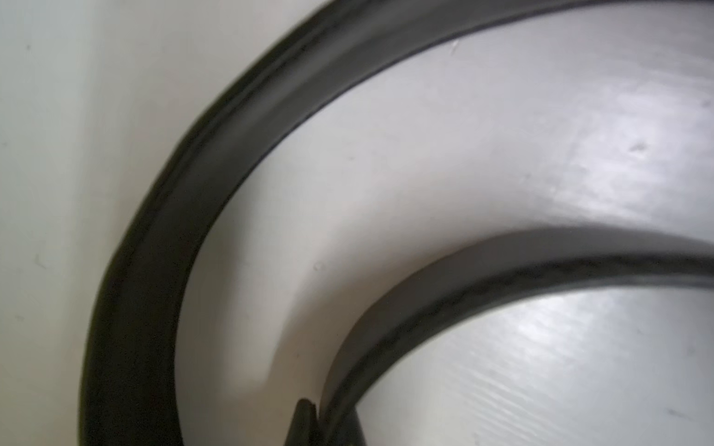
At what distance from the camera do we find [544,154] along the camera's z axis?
0.08m

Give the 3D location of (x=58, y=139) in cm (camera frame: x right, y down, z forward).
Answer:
(-10.2, -2.7, 9.7)

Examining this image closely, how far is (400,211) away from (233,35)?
65 mm

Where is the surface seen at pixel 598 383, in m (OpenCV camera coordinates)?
(0.064, 0.040, 0.088)

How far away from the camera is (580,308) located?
8.5 cm

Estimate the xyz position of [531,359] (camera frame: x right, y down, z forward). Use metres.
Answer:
(0.047, 0.035, 0.089)

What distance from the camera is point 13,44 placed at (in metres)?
0.09

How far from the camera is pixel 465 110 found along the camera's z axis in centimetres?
8.1

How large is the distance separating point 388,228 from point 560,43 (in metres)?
0.06

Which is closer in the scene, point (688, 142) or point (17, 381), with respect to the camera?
point (688, 142)

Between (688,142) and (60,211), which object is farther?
(60,211)

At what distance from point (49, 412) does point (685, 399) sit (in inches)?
8.69

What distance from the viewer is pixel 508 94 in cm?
8.0

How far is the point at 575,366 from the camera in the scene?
0.09 meters

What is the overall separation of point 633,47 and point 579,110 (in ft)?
0.05

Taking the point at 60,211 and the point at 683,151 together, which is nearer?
the point at 683,151

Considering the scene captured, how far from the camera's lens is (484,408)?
3.65 inches

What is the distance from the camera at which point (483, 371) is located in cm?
9.1

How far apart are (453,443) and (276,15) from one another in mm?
127

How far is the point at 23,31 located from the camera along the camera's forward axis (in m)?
0.09
